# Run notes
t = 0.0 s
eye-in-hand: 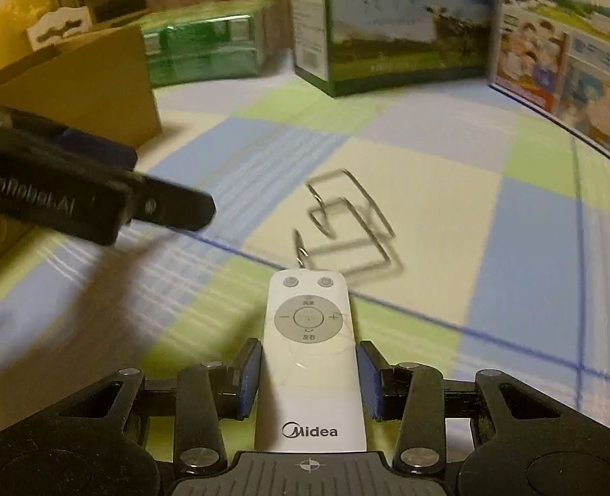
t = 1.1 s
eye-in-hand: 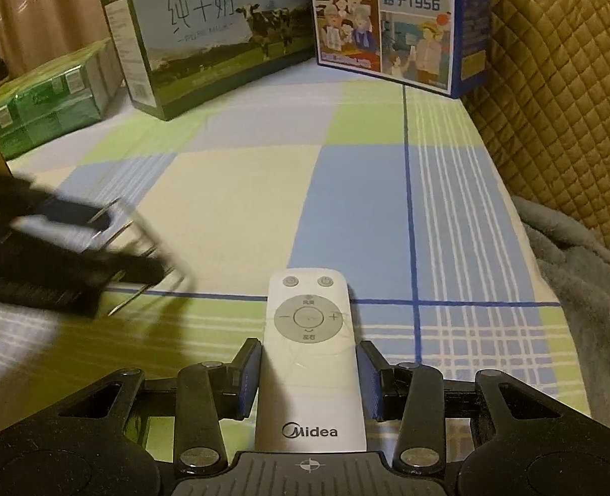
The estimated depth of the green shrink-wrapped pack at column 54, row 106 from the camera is 432 mm.
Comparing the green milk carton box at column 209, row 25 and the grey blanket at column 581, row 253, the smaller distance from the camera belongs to the green milk carton box.
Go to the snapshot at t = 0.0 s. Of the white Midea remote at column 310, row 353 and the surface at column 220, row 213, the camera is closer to the white Midea remote at column 310, row 353.
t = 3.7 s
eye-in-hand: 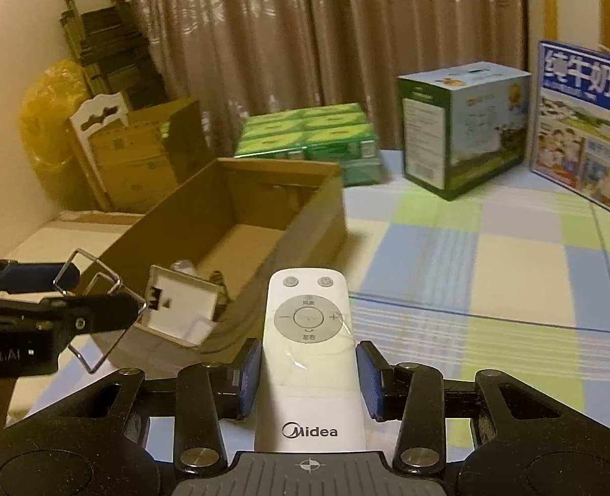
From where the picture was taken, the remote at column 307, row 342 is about 145 mm away.
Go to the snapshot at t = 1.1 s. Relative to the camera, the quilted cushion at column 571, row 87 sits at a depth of 425 mm.
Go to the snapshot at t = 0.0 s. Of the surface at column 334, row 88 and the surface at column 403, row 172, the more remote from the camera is the surface at column 334, row 88.
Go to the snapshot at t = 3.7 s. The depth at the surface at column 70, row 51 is 1400 mm.
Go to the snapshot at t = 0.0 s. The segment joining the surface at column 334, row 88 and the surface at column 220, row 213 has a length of 235 mm.
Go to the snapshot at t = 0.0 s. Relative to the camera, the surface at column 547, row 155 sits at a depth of 319 mm.
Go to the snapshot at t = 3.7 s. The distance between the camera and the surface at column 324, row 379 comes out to 131 mm.
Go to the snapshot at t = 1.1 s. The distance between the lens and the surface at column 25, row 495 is 37 mm.
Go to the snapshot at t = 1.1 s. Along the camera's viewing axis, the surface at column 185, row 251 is 253 mm out.
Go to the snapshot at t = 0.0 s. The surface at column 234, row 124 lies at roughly 385 mm from the camera.
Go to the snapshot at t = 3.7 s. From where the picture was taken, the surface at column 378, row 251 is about 551 mm away.
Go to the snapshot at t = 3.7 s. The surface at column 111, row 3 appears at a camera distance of 1559 mm.
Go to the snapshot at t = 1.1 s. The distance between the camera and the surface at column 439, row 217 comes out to 248 mm.
